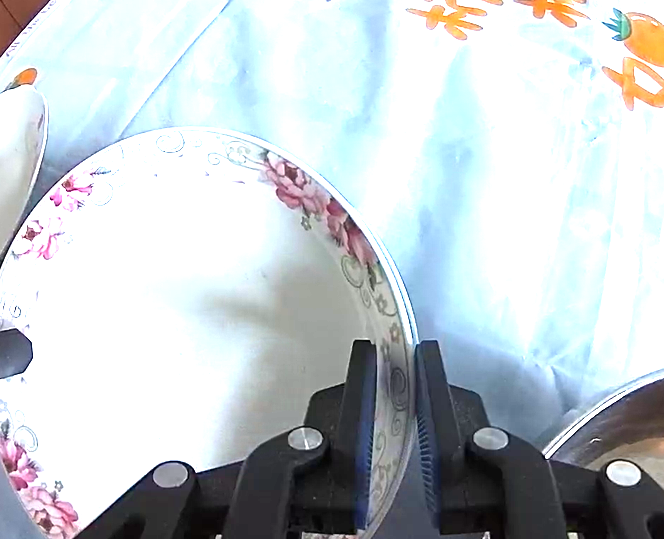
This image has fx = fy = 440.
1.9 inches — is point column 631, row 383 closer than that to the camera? No
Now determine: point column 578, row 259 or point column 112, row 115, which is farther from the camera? Point column 112, row 115
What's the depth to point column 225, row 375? 6.6 inches
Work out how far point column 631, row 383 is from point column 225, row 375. 5.6 inches
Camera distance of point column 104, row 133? 9.5 inches
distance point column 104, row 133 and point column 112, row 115 0.5 inches
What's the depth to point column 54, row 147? 9.7 inches
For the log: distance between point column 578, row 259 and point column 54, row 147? 12.5 inches
